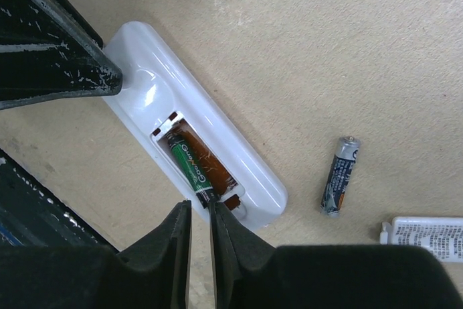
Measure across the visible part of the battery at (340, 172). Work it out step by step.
Real size ≈ 4.2 cm
Edges: (328, 215), (350, 137)
Apparent size = sqrt((350 - 328)^2 + (215 - 137)^2) = 81 px
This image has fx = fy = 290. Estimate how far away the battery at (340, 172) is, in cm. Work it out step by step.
Distance = focal length * real size / apparent size = 290 * 4.2 / 81 = 15.0 cm
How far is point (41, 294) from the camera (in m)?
0.031
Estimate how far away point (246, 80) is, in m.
0.158
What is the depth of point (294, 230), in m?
0.171
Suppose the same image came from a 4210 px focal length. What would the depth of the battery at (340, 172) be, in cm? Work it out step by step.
Distance = focal length * real size / apparent size = 4210 * 4.2 / 81 = 218.3 cm
